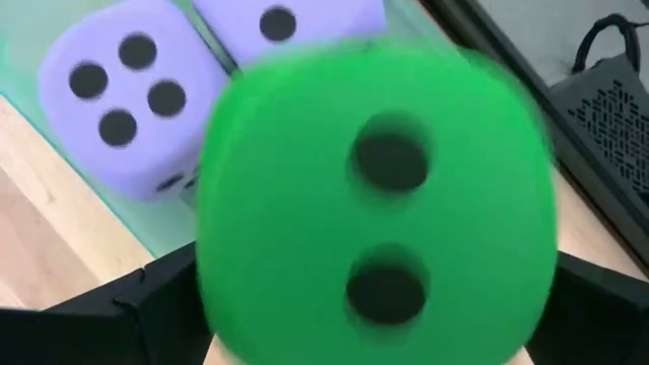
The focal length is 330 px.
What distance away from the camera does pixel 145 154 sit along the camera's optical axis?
14.7 cm

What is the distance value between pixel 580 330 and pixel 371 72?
2.72 inches

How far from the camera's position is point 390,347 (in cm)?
5.9

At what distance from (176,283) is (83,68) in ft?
0.418

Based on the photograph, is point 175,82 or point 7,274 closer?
point 175,82

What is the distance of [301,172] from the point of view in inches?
2.37

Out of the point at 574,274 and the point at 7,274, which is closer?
the point at 574,274

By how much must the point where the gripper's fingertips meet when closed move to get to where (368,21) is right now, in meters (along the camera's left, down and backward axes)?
(-0.009, -0.095, -0.044)

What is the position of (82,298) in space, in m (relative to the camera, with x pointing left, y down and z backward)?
(0.046, 0.022, -0.061)

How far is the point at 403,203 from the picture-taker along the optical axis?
0.193ft

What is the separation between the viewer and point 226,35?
0.146 meters

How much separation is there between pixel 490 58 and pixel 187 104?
197 millimetres

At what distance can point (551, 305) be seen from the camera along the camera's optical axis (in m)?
0.075

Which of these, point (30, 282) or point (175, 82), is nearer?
point (175, 82)

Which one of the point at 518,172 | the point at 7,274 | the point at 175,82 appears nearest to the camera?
the point at 518,172

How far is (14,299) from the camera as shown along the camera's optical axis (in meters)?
0.222

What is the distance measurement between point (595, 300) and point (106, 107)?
0.180 metres

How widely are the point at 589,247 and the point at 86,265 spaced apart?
1.170 ft

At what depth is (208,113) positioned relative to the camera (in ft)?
0.480

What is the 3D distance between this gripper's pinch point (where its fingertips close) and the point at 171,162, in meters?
0.096

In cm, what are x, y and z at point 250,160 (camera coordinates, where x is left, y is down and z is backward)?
(1.4, -0.4, -6.0)

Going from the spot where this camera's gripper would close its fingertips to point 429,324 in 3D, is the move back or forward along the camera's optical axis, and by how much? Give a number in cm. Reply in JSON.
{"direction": "back", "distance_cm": 4.9}

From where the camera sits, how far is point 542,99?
224 mm

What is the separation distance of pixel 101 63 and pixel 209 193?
12.5 cm

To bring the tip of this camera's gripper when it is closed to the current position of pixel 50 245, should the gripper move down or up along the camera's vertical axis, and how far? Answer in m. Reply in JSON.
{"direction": "down", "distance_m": 0.024}

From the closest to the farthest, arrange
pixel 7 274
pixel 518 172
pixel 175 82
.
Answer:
pixel 518 172, pixel 175 82, pixel 7 274

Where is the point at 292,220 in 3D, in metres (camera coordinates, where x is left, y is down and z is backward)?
(0.006, 0.007, -0.060)
